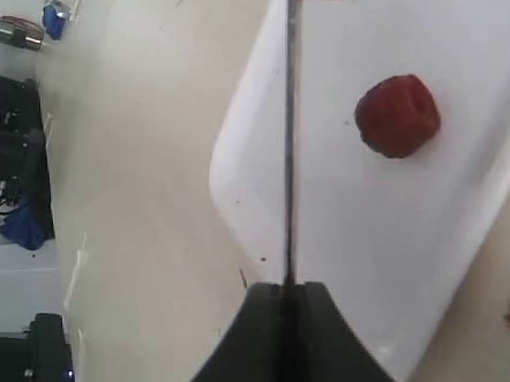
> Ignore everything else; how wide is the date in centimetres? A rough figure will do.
3
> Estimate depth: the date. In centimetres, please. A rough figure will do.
18
